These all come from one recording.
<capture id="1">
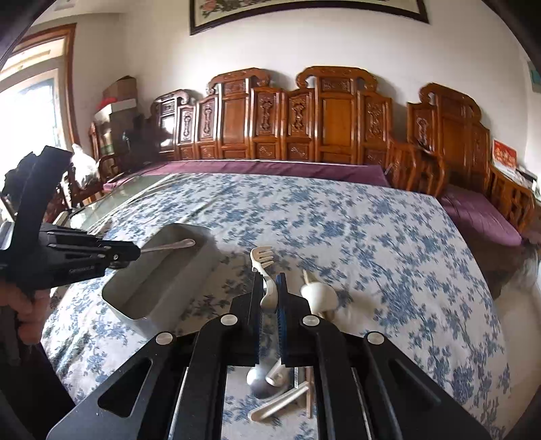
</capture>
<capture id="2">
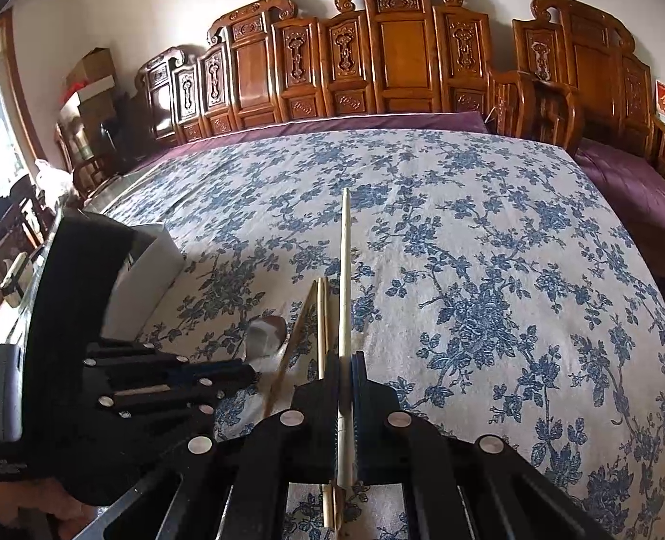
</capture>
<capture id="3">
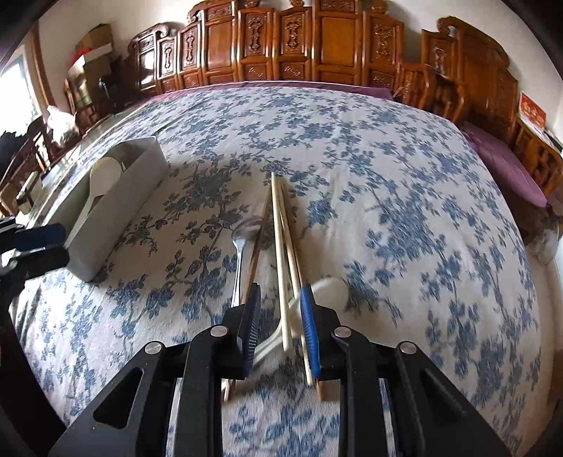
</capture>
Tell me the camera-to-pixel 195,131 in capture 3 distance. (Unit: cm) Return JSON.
{"value_cm": 35.5}

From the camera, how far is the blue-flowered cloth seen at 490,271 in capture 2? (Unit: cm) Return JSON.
{"value_cm": 23.2}

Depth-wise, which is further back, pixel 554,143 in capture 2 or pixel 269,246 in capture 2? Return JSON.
{"value": "pixel 554,143 in capture 2"}

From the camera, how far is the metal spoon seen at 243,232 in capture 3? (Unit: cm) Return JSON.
{"value_cm": 19.4}

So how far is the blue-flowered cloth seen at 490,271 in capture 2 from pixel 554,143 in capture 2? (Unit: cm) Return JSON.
{"value_cm": 66.6}

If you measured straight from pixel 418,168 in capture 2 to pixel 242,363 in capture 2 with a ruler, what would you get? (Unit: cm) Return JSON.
{"value_cm": 34.6}

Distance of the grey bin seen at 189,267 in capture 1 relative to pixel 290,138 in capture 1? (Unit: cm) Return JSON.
{"value_cm": 118.3}

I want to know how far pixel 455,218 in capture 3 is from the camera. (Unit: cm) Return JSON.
{"value_cm": 19.7}

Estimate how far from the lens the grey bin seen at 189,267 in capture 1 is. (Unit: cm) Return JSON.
{"value_cm": 28.1}

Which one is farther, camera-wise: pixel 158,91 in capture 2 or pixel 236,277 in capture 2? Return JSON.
{"value": "pixel 158,91 in capture 2"}

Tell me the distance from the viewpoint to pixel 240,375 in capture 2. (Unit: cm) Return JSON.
{"value_cm": 18.0}

